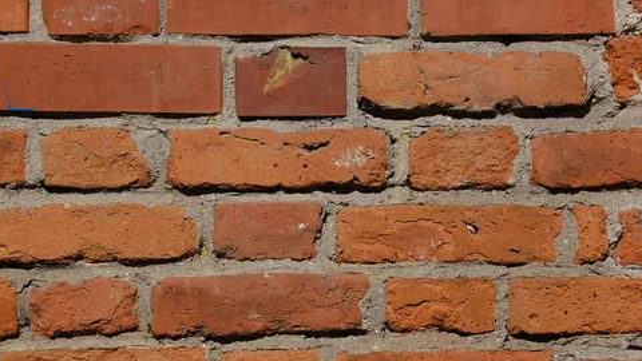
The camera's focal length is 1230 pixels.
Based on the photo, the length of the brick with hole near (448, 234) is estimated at 0.24 metres.
